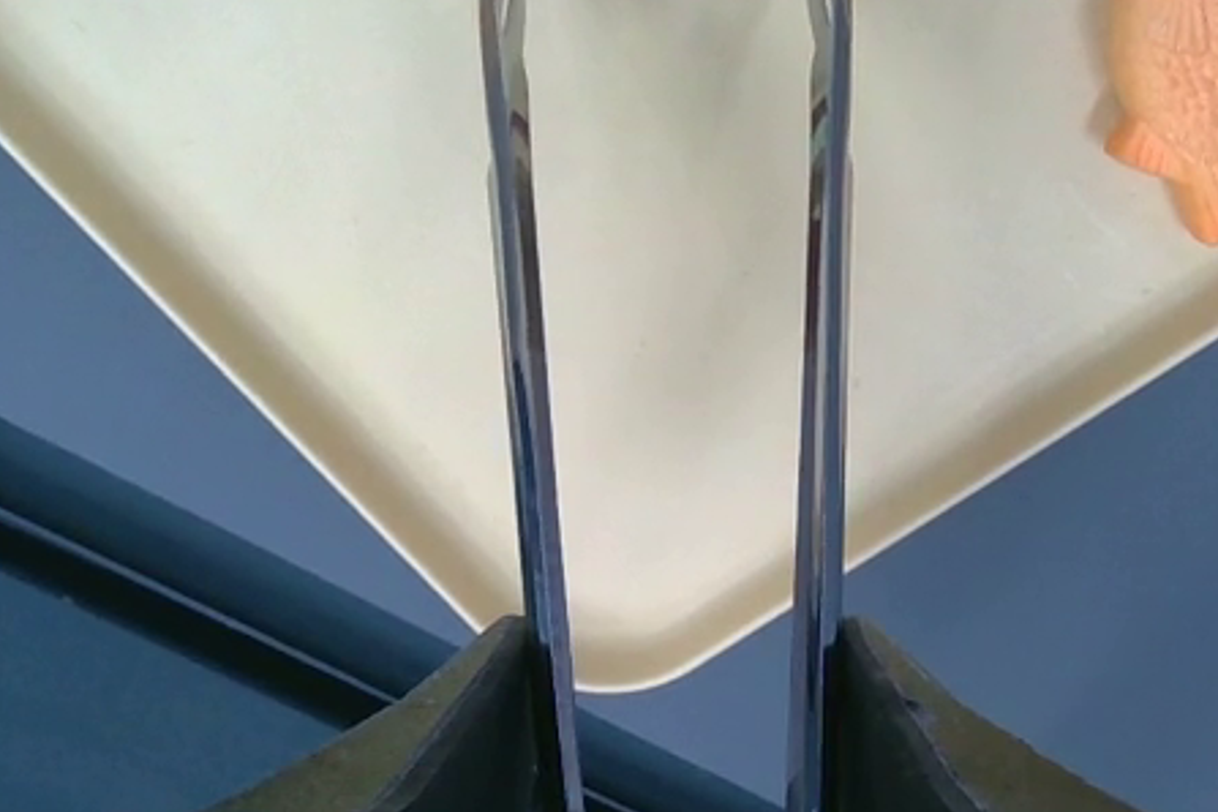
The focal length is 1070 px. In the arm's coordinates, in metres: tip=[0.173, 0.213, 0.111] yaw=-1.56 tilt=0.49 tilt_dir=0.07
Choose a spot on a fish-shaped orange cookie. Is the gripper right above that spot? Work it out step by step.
Fish-shaped orange cookie: pixel (1211, 17)
Going straight down, the gripper lands at: (703, 416)
Gap right in the image ≈ 0.090 m
Gap up in the image ≈ 0.083 m
Image right, in the arm's axes = (cos(yaw), sin(yaw)) = (cos(-1.56), sin(-1.56)) = (0.011, -1.000)
Image up, in the arm's axes = (-sin(yaw), cos(yaw)) = (1.000, 0.011)
Move = gap right × image right + gap up × image up = 0.090 × (0.011, -1.000) + 0.083 × (1.000, 0.011) = (0.084, -0.089) m
New position = tip + move = (0.173, 0.213) + (0.084, -0.089) = (0.257, 0.124) m
Distance to move = √(0.084² + (-0.089)²) = 0.122 m
Lined up (within 0.02 m)? 0.122 ≥ 0.02, so no
